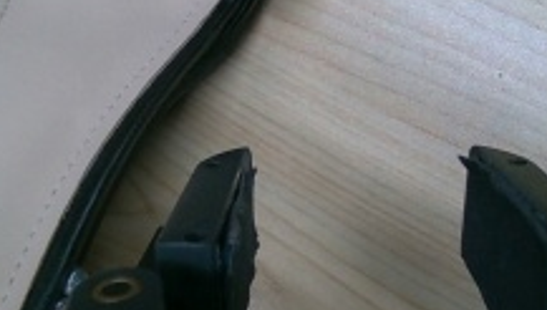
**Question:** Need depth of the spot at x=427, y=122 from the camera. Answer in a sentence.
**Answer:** It's 5.6 inches away.

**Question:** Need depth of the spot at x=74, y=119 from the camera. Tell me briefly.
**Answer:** 4.7 inches from the camera.

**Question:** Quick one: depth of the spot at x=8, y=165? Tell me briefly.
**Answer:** Roughly 4.5 inches.

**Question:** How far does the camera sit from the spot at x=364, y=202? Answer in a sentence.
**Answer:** The camera is 5.5 inches from the spot at x=364, y=202.

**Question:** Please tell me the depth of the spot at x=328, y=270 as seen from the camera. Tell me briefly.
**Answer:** Somewhere near 5.5 inches.

